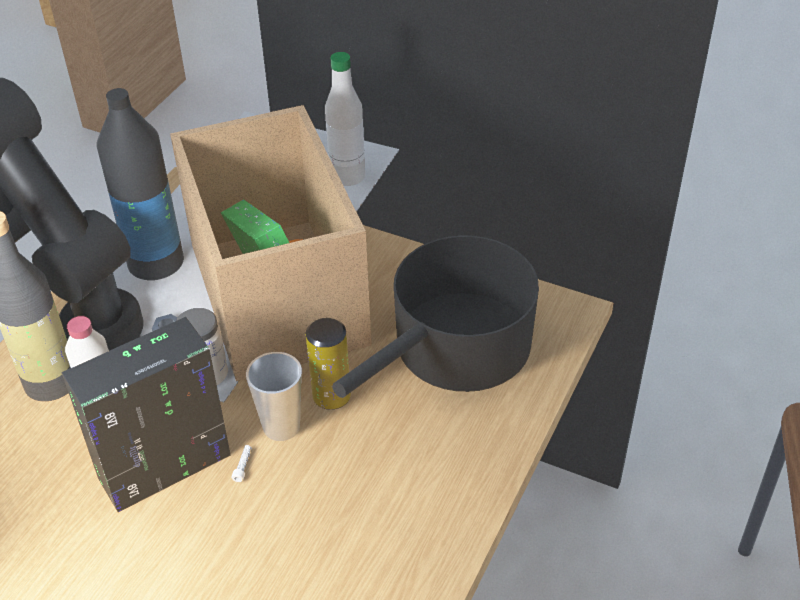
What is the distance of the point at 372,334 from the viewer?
165.1 cm

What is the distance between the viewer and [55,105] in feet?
11.74

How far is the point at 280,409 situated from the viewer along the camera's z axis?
1.46 metres

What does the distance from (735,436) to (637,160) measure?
3.169ft

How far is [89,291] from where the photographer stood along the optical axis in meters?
1.53

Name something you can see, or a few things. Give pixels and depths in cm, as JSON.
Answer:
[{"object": "pot", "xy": [459, 304], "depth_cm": 168.6}, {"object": "bolt", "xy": [242, 465], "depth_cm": 147.3}]

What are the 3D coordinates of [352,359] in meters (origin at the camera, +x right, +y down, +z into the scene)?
(-0.068, 0.085, 1.617)

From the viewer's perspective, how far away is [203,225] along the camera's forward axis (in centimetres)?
148.9

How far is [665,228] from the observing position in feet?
6.45

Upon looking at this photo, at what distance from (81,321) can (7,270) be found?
11.9 cm

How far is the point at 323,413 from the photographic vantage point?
1.55 metres

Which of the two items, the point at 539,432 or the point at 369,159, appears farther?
the point at 369,159

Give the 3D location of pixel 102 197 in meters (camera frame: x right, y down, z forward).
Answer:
(-0.855, -0.295, 3.251)

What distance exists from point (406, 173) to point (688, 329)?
1.04m

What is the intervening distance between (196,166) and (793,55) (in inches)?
104.40

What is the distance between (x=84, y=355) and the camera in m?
1.49

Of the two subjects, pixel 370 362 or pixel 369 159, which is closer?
pixel 370 362

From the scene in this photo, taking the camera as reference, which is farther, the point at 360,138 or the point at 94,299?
the point at 360,138
